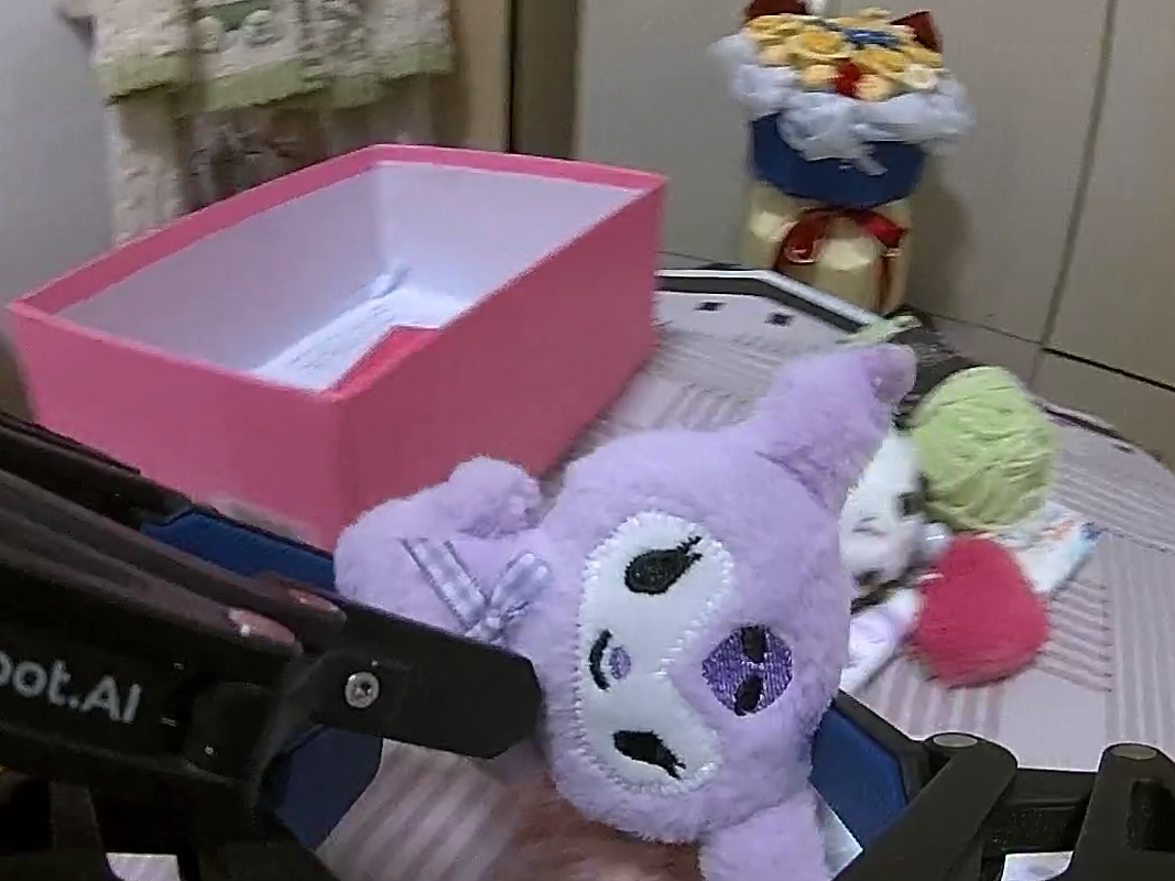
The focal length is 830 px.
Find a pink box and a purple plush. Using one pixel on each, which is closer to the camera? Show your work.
Pink box: pixel (384, 316), depth ≈ 51.9 cm
Purple plush: pixel (678, 595), depth ≈ 13.6 cm
Comparison: 13.6 < 51.9
Answer: purple plush
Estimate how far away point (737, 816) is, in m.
0.138
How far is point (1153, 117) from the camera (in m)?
0.738
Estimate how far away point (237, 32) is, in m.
0.879
